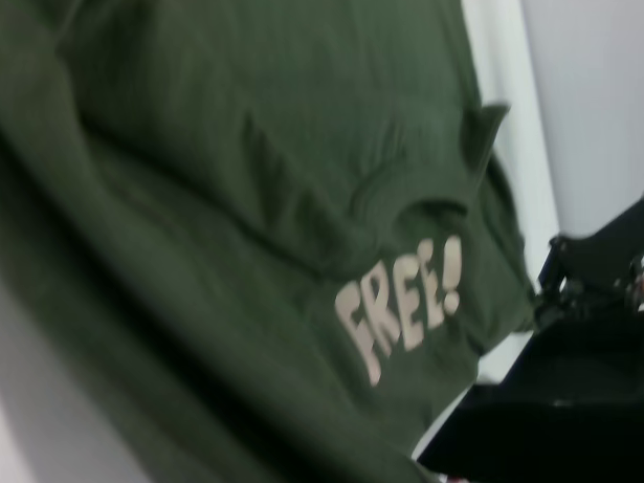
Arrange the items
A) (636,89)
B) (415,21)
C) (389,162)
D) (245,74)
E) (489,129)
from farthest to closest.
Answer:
1. (636,89)
2. (489,129)
3. (415,21)
4. (389,162)
5. (245,74)

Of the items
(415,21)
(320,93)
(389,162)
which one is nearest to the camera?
(320,93)

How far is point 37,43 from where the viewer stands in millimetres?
192

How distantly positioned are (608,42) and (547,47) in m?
0.07

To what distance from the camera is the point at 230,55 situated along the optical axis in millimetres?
283

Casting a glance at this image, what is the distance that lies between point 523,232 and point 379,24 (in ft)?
1.17

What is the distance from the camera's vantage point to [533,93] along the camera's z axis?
0.87 meters

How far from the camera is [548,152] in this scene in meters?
0.88

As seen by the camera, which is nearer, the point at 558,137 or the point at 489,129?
the point at 489,129

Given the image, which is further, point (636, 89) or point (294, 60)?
point (636, 89)

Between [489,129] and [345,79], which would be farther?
[489,129]

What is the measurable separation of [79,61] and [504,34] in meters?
0.66

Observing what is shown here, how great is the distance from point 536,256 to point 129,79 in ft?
2.00

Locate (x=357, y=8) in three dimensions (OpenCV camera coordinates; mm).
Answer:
(22, -146, 403)

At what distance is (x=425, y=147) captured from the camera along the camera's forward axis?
0.47 m

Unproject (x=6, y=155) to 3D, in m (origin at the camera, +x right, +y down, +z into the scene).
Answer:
(-0.089, -0.024, 0.181)

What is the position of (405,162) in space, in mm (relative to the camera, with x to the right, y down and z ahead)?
(57, -53, 432)

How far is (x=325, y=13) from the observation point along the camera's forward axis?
36.4 centimetres

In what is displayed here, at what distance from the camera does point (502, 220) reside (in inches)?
24.75

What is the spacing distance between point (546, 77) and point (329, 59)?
583mm

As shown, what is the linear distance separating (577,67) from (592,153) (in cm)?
11.3

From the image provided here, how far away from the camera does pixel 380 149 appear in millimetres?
404

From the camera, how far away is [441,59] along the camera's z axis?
20.89 inches
